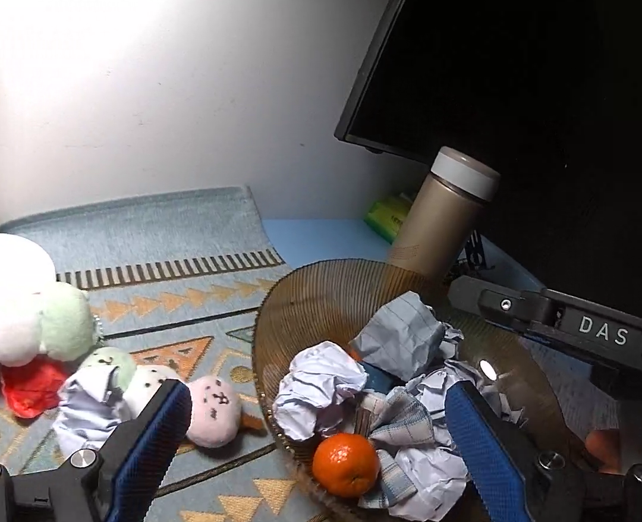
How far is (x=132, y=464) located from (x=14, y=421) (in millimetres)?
184

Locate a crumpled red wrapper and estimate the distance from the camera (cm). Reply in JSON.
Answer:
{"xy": [32, 387], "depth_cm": 16.6}

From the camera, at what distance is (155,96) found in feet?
1.039

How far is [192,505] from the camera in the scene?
170 mm

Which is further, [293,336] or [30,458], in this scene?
[293,336]

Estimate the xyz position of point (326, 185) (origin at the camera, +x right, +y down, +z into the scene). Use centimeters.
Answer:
(0.8, -11.4, 54.8)

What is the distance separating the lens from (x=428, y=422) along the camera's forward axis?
191 millimetres

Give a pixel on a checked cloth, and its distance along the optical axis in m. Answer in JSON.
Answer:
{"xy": [394, 426], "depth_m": 0.202}

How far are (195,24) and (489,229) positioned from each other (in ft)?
1.769

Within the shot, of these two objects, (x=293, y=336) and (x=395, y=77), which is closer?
(x=293, y=336)

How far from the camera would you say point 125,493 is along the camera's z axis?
0.193 ft

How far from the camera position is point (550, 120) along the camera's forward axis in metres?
0.463

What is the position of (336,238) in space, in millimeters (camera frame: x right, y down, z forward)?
(23, -33, 543)

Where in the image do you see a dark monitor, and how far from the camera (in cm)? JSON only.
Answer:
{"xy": [437, 66], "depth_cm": 34.8}

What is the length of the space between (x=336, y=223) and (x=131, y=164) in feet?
1.115

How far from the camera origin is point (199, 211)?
414mm

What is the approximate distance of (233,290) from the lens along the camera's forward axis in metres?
0.355

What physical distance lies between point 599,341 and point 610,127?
50.5 cm

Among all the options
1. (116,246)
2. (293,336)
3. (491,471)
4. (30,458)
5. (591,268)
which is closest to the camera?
(491,471)

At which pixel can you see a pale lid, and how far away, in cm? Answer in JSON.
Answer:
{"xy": [464, 174], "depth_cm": 31.7}

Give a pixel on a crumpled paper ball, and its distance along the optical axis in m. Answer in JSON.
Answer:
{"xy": [90, 409], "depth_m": 0.151}

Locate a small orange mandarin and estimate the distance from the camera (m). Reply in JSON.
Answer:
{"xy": [345, 465], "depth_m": 0.175}

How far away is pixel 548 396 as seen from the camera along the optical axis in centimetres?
26.3
